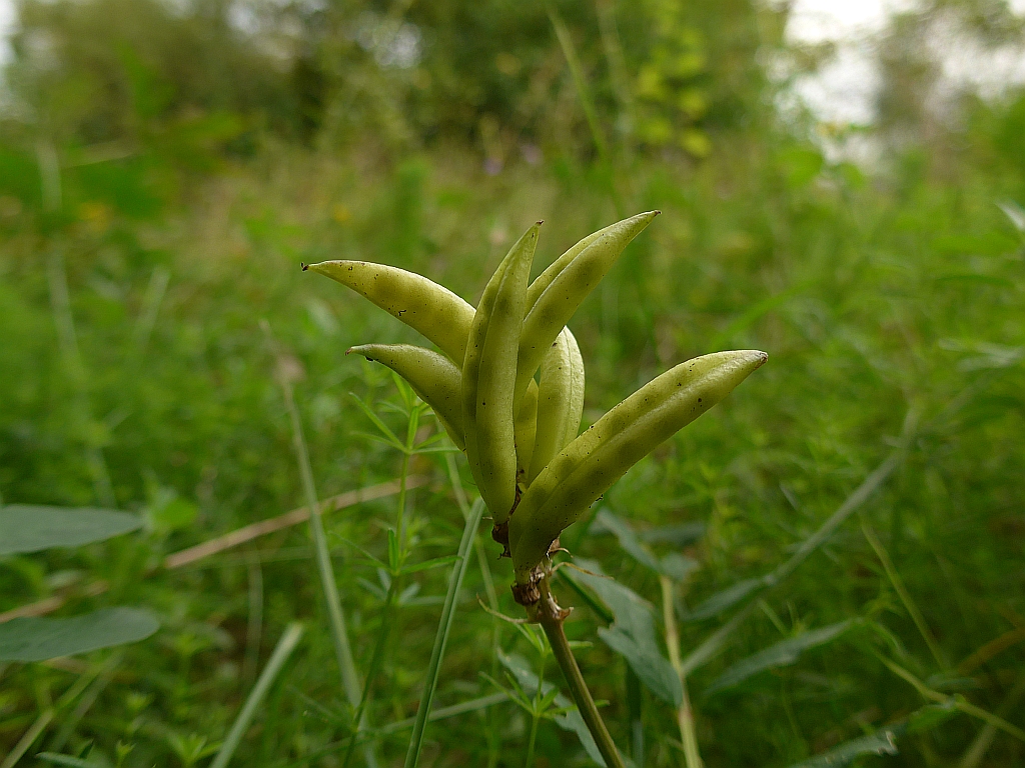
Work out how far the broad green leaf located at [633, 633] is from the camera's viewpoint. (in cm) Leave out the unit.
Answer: 12.8
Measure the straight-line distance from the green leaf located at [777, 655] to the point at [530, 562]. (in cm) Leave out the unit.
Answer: 6.1
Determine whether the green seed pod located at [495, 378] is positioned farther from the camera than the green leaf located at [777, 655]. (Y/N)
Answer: N
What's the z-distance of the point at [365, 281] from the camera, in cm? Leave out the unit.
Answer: 9.4
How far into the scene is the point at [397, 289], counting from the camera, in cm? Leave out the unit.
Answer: 9.6
